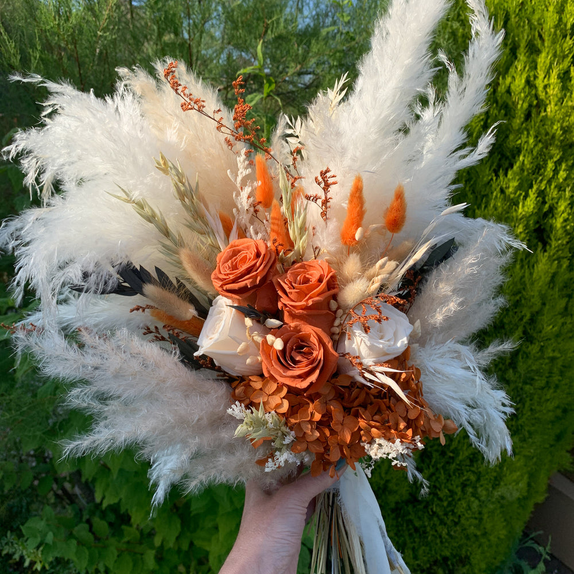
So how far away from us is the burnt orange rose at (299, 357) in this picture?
Roughly 426 mm from the viewpoint.
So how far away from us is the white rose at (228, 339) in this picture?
Roughly 441 mm from the viewpoint.
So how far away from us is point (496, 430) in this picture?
Roughly 519 mm from the viewpoint.
